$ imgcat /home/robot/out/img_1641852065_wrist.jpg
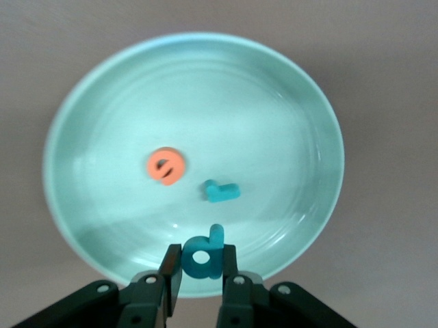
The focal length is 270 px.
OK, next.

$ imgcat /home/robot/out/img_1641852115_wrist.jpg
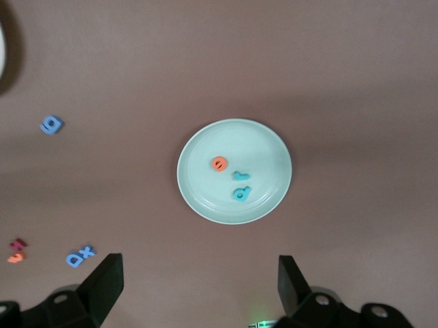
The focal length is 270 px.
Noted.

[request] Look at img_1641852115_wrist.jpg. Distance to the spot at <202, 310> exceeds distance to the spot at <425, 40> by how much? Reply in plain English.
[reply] 20.1 cm more distance.
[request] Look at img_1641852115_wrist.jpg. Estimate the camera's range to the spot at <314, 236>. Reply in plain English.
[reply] Close to 54.0 cm.
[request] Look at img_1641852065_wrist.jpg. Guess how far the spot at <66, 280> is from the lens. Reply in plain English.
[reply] 23.0 cm or so.
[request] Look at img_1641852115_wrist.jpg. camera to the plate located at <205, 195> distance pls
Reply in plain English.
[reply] Around 49.3 cm.
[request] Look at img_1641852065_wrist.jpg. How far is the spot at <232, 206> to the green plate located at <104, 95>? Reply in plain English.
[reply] Roughly 12.3 cm.
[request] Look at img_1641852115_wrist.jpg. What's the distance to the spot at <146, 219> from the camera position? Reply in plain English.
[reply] Estimated at 51.8 cm.
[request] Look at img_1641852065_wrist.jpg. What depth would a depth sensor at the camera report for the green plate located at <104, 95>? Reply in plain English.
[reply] 15.7 cm.
